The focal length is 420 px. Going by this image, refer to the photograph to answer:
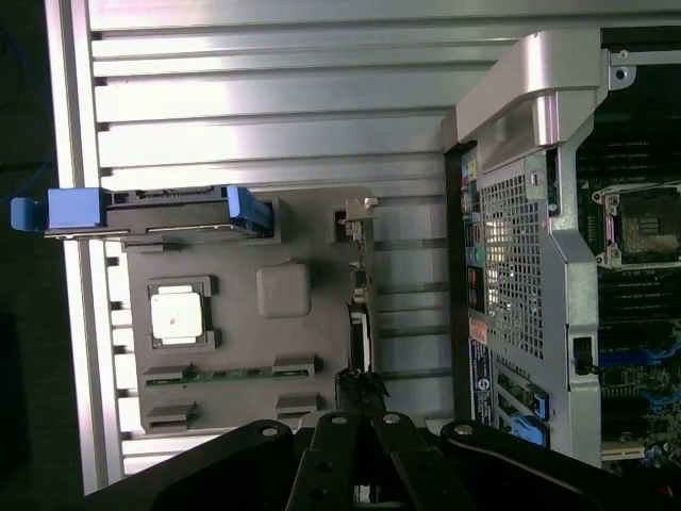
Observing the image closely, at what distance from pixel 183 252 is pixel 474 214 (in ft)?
0.817

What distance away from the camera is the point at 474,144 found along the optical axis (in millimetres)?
326

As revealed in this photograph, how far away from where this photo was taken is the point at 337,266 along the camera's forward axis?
1.227ft

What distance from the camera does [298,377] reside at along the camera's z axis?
1.154ft

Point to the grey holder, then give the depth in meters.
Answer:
[287, 352], 0.374 meters

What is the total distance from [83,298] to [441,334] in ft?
1.058

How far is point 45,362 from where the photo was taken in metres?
1.217

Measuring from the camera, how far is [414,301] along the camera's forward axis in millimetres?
382

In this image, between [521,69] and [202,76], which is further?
[202,76]

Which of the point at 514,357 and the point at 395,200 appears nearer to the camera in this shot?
the point at 514,357

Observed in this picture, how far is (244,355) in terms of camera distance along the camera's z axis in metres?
0.372

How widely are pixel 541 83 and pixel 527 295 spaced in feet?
0.399

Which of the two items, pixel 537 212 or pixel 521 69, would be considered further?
pixel 537 212

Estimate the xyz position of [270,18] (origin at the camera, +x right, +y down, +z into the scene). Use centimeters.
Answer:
(-6.1, -21.4, 36.8)

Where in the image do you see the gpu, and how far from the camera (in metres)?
[361, 305], 0.306 metres

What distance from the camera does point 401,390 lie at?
38.4 centimetres

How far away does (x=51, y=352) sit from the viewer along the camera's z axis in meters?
1.216

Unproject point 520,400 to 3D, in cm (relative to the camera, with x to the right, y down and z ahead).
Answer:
(12.3, 9.5, 28.2)

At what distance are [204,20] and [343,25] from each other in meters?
0.122
